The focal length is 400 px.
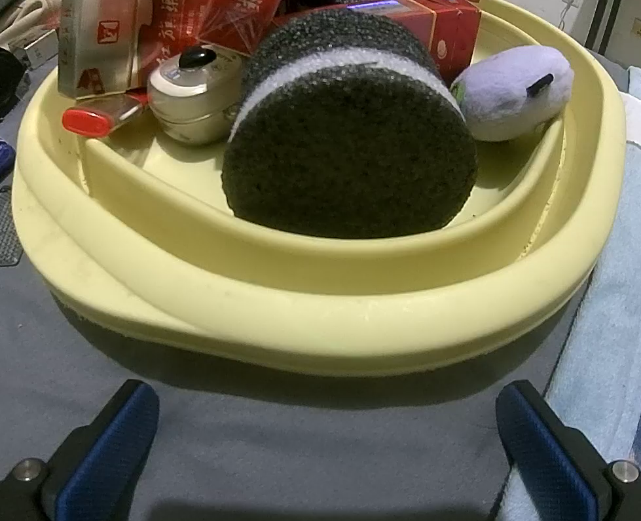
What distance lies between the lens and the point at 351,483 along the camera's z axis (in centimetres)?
9.1

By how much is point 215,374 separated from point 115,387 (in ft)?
0.10

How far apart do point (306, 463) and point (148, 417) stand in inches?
1.69

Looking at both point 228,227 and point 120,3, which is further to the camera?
point 120,3

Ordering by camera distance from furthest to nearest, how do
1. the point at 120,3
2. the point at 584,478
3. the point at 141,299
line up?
1. the point at 120,3
2. the point at 141,299
3. the point at 584,478

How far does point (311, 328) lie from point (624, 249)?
0.429 ft

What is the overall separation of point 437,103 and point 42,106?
15.2 cm

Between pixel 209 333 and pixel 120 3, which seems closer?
pixel 209 333

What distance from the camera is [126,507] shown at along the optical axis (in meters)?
0.08

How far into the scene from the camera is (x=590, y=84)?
0.465 ft

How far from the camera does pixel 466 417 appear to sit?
10.1 centimetres

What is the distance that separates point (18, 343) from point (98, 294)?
0.187 ft

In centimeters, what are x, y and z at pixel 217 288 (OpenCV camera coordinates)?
(-2.2, 0.6, 8.4)

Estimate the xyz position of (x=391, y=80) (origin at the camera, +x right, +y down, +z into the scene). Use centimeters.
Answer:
(1.5, -3.8, 7.8)

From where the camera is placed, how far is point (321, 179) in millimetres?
95

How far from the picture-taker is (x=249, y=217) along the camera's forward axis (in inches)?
4.07

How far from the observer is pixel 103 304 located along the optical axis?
0.09 meters

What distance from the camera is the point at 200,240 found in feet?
0.33

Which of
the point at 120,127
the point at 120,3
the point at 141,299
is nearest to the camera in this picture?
the point at 141,299

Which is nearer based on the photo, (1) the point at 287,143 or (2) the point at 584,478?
(2) the point at 584,478

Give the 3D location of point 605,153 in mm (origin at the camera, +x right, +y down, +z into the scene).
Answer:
(100, -38, 112)

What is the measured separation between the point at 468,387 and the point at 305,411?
0.05 meters

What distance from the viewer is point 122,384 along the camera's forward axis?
103 millimetres
